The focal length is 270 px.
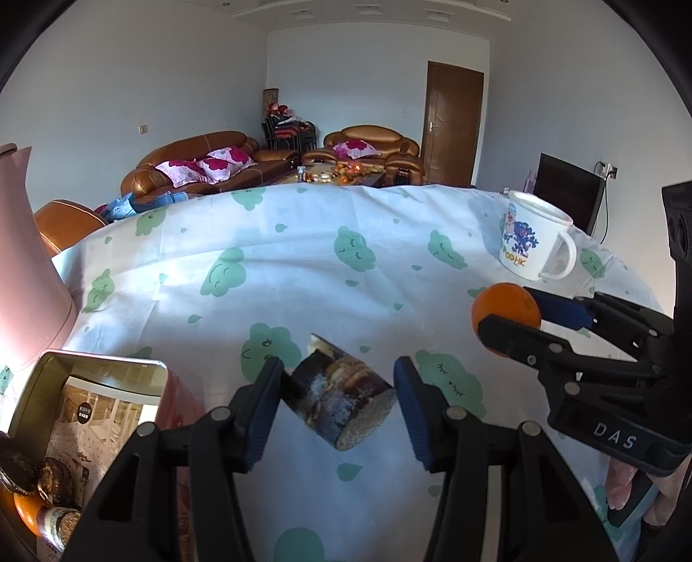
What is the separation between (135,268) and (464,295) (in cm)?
36.4

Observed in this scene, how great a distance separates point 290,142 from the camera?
3.317m

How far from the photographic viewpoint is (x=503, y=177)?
258.8 centimetres

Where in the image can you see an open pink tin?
(100, 367)

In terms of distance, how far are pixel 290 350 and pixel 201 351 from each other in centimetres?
7.2

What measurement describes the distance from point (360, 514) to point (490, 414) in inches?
4.16

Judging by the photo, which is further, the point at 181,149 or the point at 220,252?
the point at 181,149

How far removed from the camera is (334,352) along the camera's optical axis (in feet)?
0.371

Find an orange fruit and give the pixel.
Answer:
(26, 510)

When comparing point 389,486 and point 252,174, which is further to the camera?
point 252,174

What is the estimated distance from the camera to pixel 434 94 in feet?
9.557

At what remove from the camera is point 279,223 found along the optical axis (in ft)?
0.964

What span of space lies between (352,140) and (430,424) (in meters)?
3.637

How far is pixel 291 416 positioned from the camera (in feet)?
0.480

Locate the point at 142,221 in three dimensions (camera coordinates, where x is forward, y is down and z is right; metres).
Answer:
(0.256, -0.093, -0.247)

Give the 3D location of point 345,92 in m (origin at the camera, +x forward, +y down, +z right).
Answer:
(3.164, -3.097, 0.108)

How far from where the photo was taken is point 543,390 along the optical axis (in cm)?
15.3

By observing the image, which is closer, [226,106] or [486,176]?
[226,106]

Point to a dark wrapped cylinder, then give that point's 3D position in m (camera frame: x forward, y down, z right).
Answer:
(342, 400), at (0.094, 0.039, 0.001)

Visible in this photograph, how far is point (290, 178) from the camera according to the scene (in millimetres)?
1808

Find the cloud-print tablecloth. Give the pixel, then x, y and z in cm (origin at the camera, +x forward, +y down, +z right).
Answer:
[303,268], at (26.4, -2.8, -3.5)
